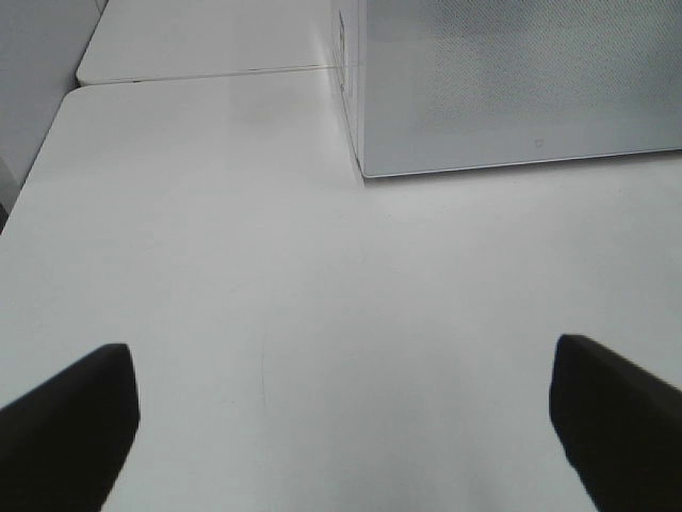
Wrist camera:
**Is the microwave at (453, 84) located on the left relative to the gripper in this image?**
No

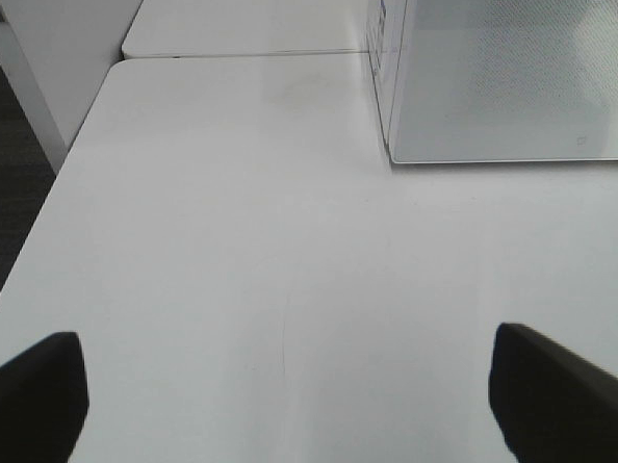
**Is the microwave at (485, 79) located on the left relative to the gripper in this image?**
No

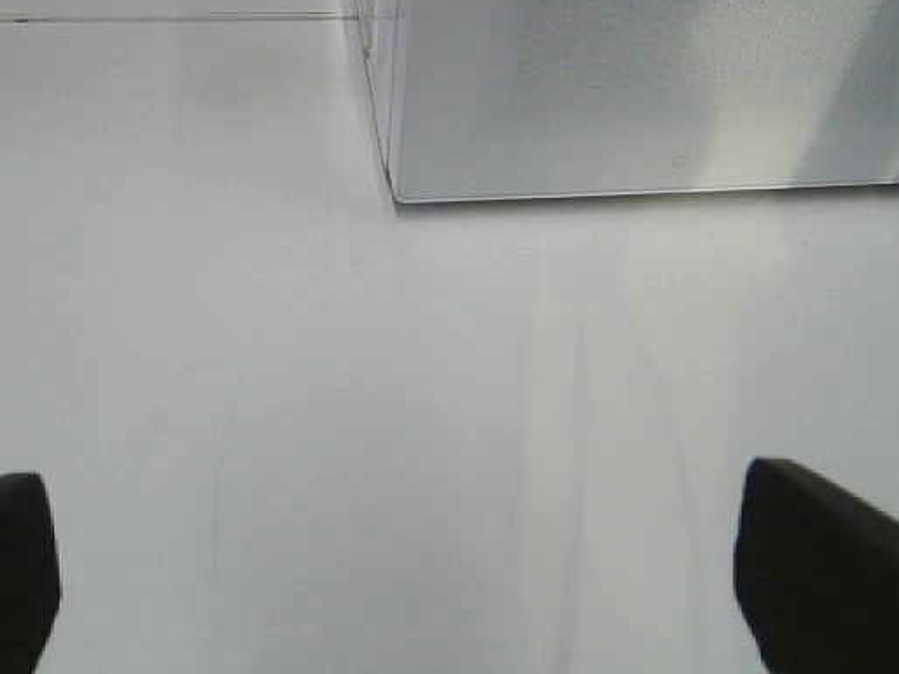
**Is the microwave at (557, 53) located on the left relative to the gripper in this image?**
No

